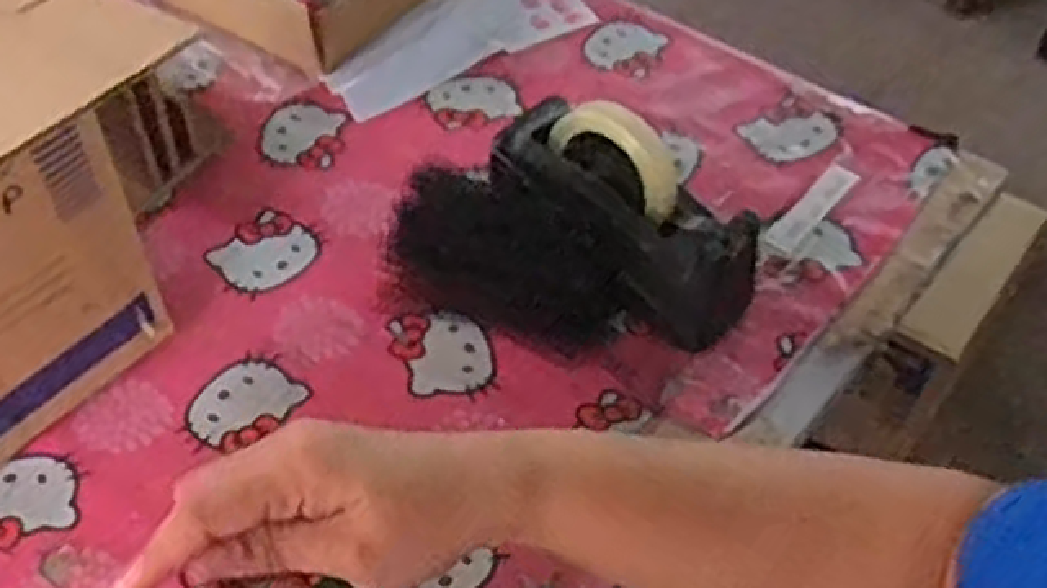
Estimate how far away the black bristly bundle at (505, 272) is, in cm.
81.4
